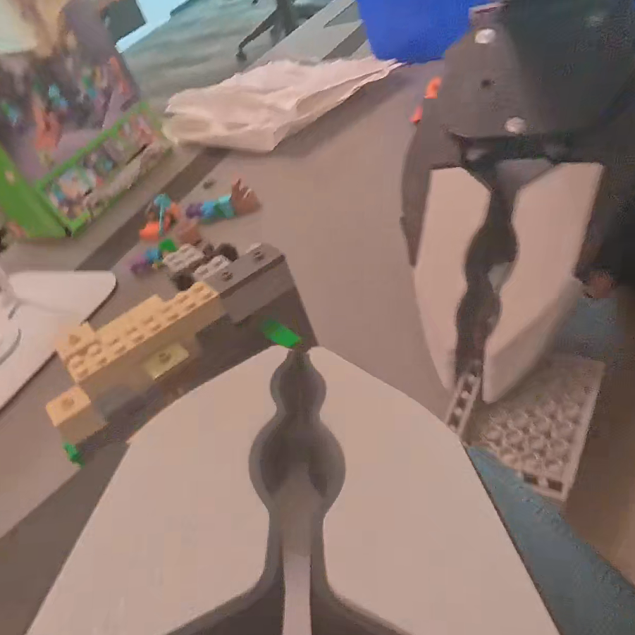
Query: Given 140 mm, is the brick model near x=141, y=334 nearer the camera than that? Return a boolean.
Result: false
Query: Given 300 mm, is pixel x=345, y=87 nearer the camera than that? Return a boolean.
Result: false
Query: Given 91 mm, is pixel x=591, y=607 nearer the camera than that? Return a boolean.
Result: true
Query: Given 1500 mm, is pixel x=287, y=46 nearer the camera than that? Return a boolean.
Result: true
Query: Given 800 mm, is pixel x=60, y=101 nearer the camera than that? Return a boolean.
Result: true
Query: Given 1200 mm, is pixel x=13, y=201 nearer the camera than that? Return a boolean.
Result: true
